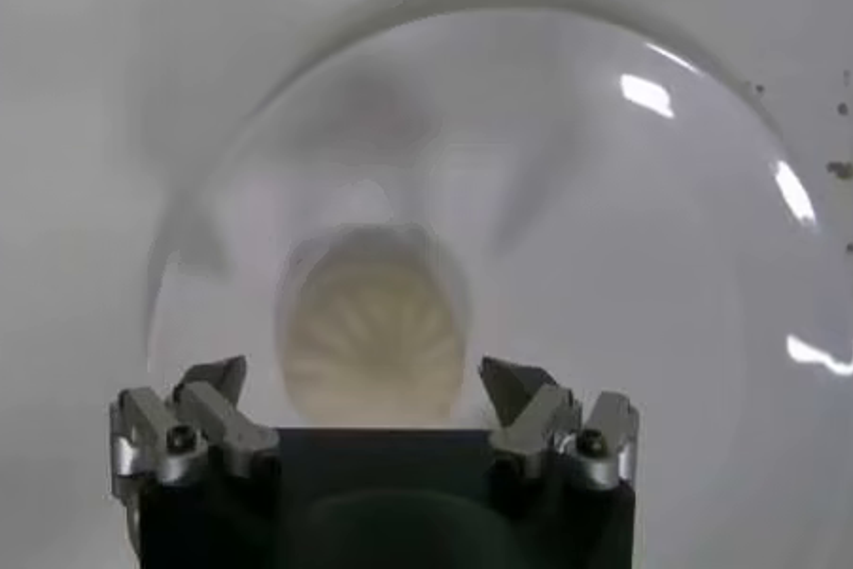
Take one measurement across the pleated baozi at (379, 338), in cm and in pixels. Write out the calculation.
Real span ≈ 8.2 cm
Edge pixels: (280, 338), (462, 338)
Span in the image = 462 − 280 = 182 px
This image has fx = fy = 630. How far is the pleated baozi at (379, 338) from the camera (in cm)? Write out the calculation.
Distance = focal length × real span / span in the image = 630 × 8.2 / 182 = 28.4 cm
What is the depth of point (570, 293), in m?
0.290
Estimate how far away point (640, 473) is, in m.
0.291
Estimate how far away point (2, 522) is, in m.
0.277
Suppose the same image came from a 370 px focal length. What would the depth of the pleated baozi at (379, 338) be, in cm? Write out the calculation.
Distance = focal length × real span / span in the image = 370 × 8.2 / 182 = 16.7 cm
